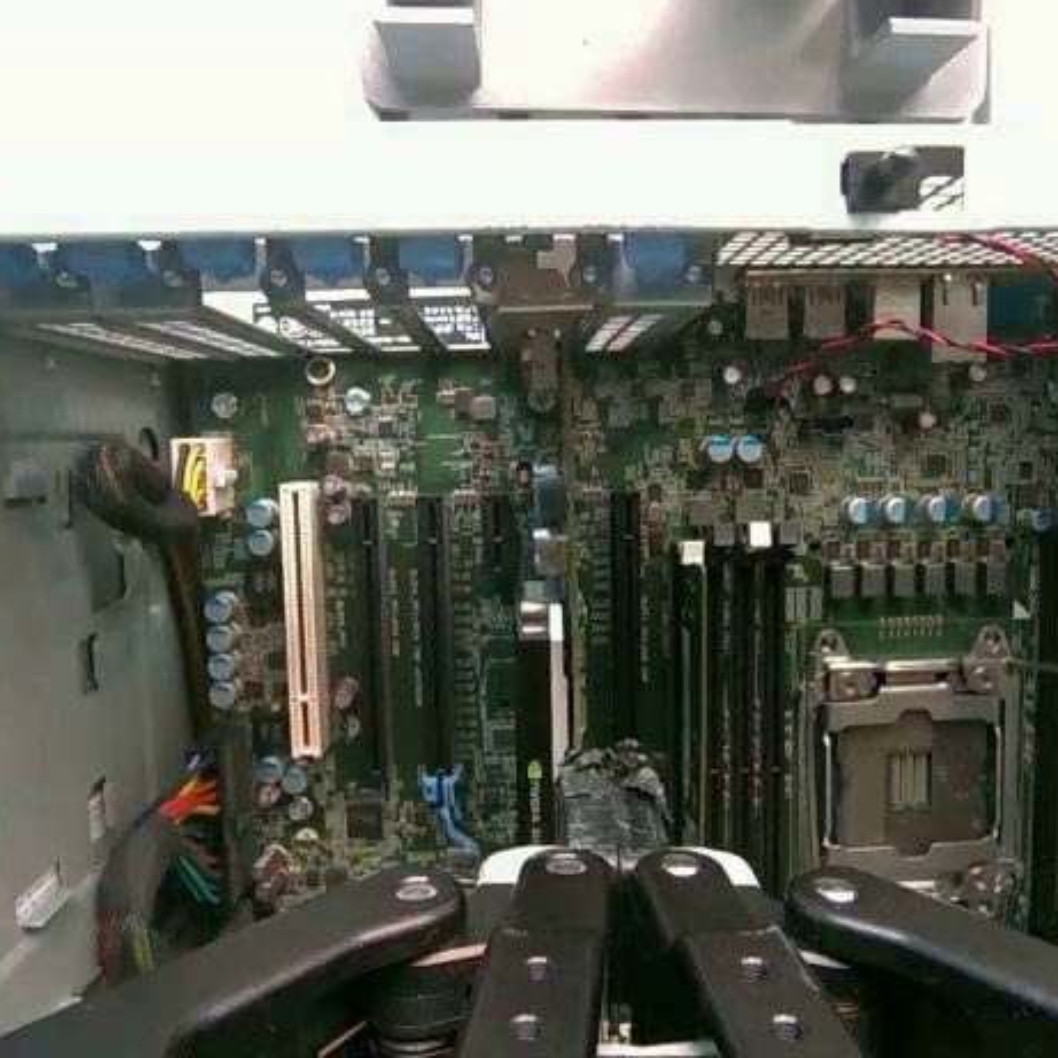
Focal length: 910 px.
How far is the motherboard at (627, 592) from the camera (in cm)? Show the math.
Actual size ≈ 27.5 cm
Edge pixels: (204, 582), (1039, 603)
Size in the image = √((1039 − 204)² + (603 − 582)²) = 835 px
Distance = focal length × actual size / size in the image = 910 × 27.5 / 835 = 30.0 cm
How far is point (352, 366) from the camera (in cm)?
28.5
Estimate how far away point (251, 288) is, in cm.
18.1
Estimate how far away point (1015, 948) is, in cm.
9.0
